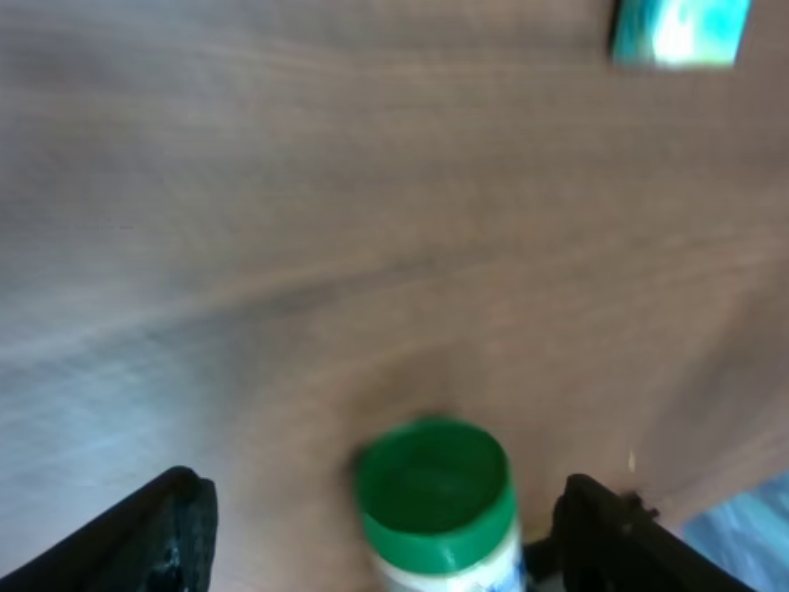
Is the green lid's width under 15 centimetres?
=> Yes.
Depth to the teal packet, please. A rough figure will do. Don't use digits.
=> Twenty-two centimetres.
